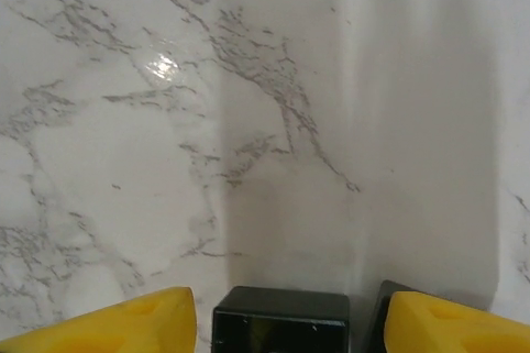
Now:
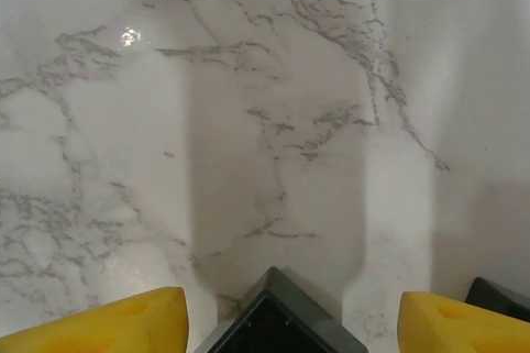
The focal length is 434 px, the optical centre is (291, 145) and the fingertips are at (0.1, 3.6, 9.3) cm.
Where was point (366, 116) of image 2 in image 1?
[282, 145]
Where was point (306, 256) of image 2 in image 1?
[235, 273]
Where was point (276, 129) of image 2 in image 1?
[204, 160]
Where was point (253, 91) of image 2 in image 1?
[184, 128]
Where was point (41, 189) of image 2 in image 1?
[14, 220]
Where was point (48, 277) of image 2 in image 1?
[22, 296]
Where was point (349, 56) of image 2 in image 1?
[264, 92]
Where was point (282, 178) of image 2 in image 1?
[211, 204]
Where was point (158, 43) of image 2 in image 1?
[104, 91]
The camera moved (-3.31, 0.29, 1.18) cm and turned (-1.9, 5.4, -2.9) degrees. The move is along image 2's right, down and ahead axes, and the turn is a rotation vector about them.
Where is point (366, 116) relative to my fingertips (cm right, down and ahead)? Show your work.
Match in image 1: (282, 145)
Lens distortion: small
Corrected for the turn = (282, 145) rotated by (1.9, -5.4, 2.9) degrees = (241, 129)
Disparity in x = 241 − 366 = -125 px
Pixels from centre = 241 − 291 = -50 px
Depth = (focal length × move right − pixels from centre × move ahead) ÷ disparity = (434 × (-3.31) − (-50) × 1.18) ÷ (-125) = (-1436.54 − (-59)) ÷ (-125) = -1377.54 ÷ (-125) = 11.0 cm
Right of the camera = (x − centre x) × depth ÷ focal length = (366 − 291) × 11.0 ÷ 434 = 1.9 cm
Down from the camera = (y − centre y) × depth ÷ focal length = (116 − 145) × 11.0 ÷ 434 = -0.7 cm
Offset = (right, down, depth) − fingertips = (1.9, -0.7, 11.0) − (0.1, 3.6, 9.3) = (1.8, -4.3, 1.7) cm
Between the fingers? no
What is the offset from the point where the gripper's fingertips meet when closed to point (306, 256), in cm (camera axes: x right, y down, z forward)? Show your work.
Match in image 1: (235, 273)
Lens distortion: small
Corrected for the turn = (235, 273) rotated by (1.9, -5.4, 2.9) degrees = (187, 256)
Disparity in x = 187 − 306 = -119 px
Pixels from centre = 187 − 291 = -104 px
Depth = (focal length × move right − pixels from centre × move ahead) ÷ disparity = (434 × (-3.31) − (-104) × 1.18) ÷ (-119) = (-1436.54 − (-122.72)) ÷ (-119) = -1313.82 ÷ (-119) = 11.0 cm
Right of the camera = (x − centre x) × depth ÷ focal length = (306 − 291) × 11.0 ÷ 434 = 0.4 cm
Down from the camera = (y − centre y) × depth ÷ focal length = (256 − 145) × 11.0 ÷ 434 = 2.8 cm
Offset = (right, down, depth) − fingertips = (0.4, 2.8, 11.0) − (0.1, 3.6, 9.3) = (0.3, -0.8, 1.7) cm
Between the fingers? no
